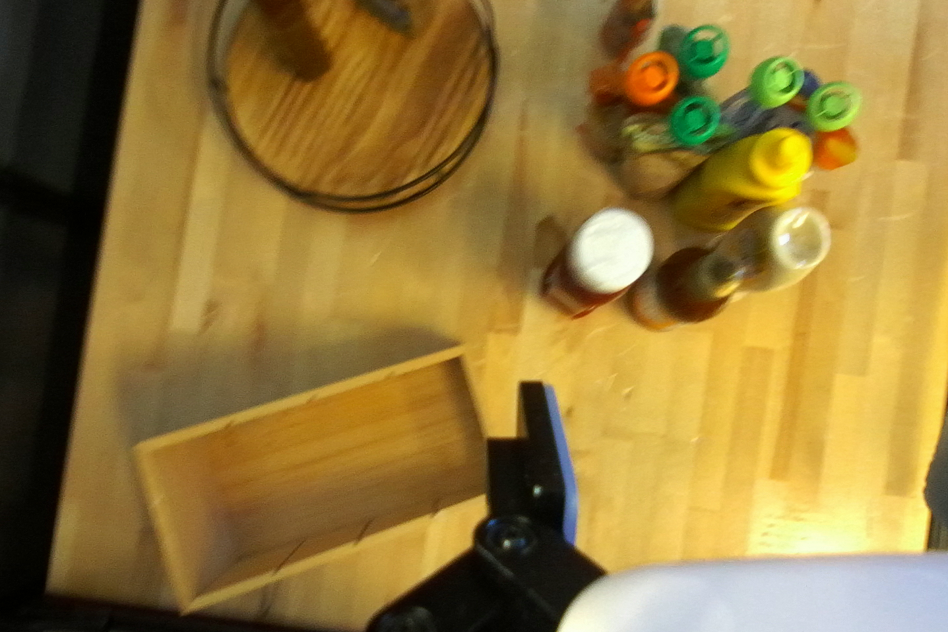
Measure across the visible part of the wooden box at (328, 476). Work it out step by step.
Real size: about 26.8 cm
Opposite edges: (156, 529), (481, 431)
Size in pixels = sqrt((481 - 156)^2 + (529 - 431)^2) = 339 px
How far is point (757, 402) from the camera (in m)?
0.614
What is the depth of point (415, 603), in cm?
10.1
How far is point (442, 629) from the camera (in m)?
0.096
